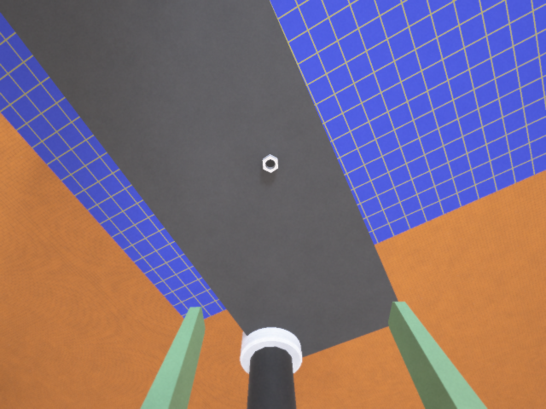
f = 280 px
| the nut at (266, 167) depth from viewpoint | 0.301 meters |
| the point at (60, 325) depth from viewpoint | 1.225 meters |
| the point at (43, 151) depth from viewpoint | 0.298 meters |
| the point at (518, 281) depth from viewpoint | 1.162 meters |
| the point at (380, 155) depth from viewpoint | 0.305 meters |
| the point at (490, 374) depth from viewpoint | 1.392 meters |
